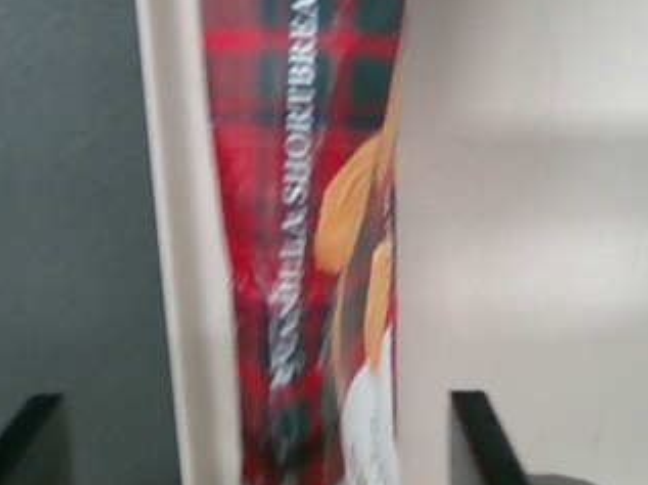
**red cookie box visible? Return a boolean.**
True

